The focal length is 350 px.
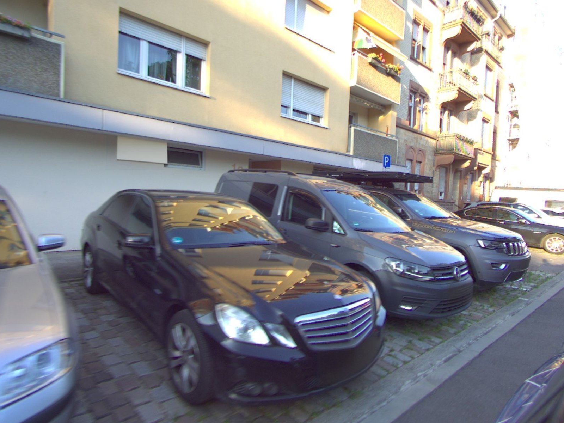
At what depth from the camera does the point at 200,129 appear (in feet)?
27.7

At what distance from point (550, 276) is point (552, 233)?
5.98 meters

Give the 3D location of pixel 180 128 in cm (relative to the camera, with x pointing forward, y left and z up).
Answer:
(806, 240, 189)

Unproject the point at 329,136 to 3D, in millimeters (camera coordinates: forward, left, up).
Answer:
(13094, -1738, 2652)

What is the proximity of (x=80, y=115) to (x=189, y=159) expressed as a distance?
3148 mm

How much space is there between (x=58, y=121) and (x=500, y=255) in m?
7.91

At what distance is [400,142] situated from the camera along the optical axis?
1715 centimetres

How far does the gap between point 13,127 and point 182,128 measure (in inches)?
131

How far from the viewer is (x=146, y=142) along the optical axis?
831 centimetres

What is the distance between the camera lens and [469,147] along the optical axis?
20.4m

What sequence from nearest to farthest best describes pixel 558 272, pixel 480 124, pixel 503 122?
pixel 558 272 < pixel 480 124 < pixel 503 122

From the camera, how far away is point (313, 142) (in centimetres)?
1250

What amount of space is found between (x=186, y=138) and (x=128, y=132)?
1.39 m

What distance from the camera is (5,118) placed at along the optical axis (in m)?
6.13

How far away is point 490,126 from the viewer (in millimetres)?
24352

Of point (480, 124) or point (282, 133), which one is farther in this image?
point (480, 124)

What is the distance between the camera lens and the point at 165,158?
875 centimetres

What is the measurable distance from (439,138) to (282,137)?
484 inches

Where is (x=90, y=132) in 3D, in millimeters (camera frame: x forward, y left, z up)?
(7369, 4221, 1672)

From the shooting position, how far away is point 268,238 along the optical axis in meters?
4.03

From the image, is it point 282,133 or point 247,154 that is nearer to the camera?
point 247,154

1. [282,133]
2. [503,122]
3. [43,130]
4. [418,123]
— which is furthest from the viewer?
[503,122]

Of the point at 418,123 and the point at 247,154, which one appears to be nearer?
the point at 247,154
